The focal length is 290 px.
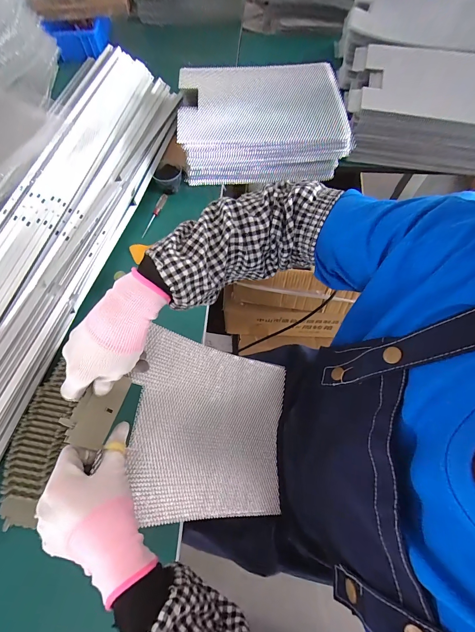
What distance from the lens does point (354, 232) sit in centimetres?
28.5

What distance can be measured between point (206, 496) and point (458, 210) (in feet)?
1.529

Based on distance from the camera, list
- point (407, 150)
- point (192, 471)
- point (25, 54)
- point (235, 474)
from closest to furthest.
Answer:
point (192, 471) < point (235, 474) < point (407, 150) < point (25, 54)

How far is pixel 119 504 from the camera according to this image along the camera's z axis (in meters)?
0.282

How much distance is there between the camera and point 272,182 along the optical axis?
0.662 m

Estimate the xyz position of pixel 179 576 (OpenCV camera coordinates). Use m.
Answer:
(-0.055, 0.247, 0.271)

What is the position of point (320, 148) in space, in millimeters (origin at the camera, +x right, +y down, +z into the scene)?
(163, -330, 563)

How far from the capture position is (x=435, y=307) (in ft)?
0.745

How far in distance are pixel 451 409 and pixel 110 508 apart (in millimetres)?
308

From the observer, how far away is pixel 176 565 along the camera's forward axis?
291mm

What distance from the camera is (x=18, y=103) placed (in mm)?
472

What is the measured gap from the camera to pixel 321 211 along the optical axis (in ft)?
1.017

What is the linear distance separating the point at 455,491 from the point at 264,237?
266 mm

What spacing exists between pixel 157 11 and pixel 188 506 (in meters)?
1.268

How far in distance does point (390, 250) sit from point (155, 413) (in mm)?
348

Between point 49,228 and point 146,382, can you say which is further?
point 49,228

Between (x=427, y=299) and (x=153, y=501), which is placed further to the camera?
(x=153, y=501)

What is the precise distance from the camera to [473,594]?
6.64 inches

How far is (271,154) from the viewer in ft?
1.900

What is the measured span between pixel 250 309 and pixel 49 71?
2.698 ft

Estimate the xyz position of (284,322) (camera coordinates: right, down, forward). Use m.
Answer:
(0.148, 0.022, 0.905)

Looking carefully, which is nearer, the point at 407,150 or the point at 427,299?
the point at 427,299

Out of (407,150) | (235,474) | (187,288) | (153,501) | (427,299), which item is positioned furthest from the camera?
(407,150)
